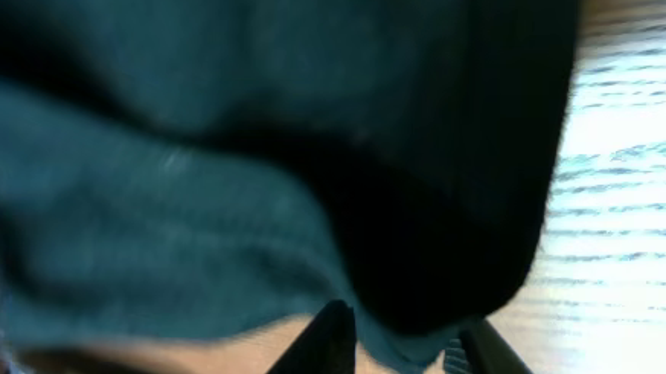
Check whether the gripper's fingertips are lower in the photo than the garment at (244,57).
yes
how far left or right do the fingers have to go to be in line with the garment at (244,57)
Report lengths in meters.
0.041 m left
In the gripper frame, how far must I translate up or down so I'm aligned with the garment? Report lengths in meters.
0.038 m up
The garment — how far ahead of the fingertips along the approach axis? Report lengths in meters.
0.058 m
